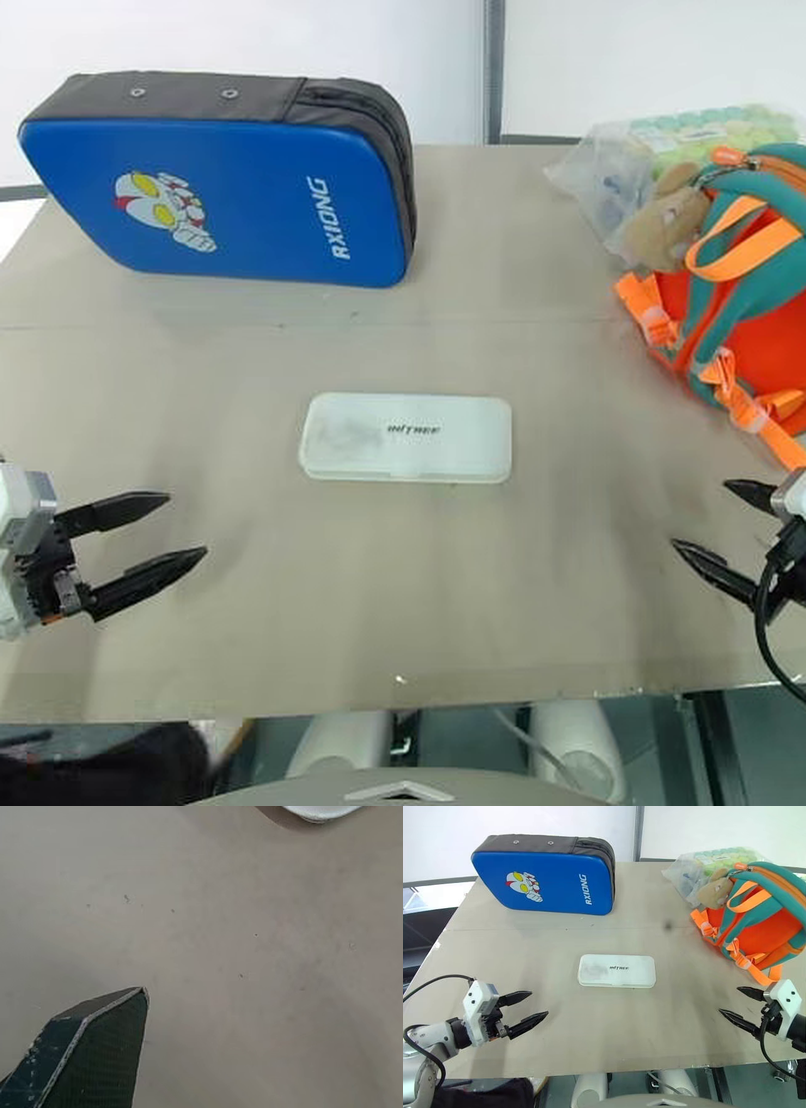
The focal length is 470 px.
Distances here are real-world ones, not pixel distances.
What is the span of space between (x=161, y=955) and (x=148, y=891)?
0.086 feet

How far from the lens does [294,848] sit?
0.18m

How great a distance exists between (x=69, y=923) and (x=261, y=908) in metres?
0.06

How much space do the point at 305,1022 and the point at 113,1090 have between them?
0.07 m

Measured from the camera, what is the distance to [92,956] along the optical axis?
0.15 m

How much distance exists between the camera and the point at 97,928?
15.5 cm

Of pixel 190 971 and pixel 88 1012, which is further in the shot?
pixel 190 971

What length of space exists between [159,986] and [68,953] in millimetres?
29

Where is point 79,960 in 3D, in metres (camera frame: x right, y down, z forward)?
(-0.036, 0.001, 0.148)

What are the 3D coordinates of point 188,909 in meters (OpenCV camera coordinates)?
(-0.004, -0.016, 0.162)

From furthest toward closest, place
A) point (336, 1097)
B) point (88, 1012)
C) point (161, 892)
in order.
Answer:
point (161, 892)
point (336, 1097)
point (88, 1012)

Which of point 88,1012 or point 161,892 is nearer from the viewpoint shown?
point 88,1012

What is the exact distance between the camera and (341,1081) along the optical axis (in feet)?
0.43

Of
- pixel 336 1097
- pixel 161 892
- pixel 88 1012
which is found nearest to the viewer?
pixel 88 1012

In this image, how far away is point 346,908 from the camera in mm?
166

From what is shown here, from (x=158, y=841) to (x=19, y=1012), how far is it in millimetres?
79

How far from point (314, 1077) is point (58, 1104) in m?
0.08

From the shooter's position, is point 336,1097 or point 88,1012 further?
point 336,1097

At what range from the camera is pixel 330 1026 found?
0.461ft

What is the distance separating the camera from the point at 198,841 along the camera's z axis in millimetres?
180

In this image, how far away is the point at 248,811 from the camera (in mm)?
190

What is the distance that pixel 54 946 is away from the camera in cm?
15.0

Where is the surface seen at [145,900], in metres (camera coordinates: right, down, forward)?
(-0.018, -0.019, 0.163)
